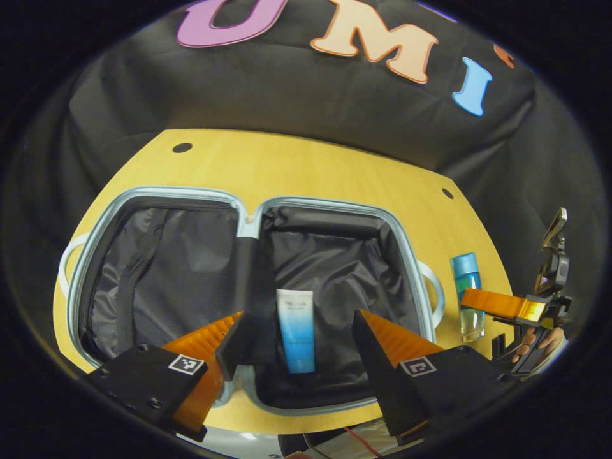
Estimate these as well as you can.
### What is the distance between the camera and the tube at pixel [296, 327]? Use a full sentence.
Measured from the camera, the tube at pixel [296, 327] is 221 mm away.

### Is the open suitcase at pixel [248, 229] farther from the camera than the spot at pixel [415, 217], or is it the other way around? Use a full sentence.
Between the open suitcase at pixel [248, 229] and the spot at pixel [415, 217], the one lying at greater depth is the spot at pixel [415, 217].

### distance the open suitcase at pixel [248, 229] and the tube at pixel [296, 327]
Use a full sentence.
The direct distance between the open suitcase at pixel [248, 229] and the tube at pixel [296, 327] works out to 148 mm.

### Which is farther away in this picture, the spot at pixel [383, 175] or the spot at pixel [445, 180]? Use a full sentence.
Comparing how far the spot at pixel [383, 175] and the spot at pixel [445, 180] are from the camera, the farther is the spot at pixel [445, 180].

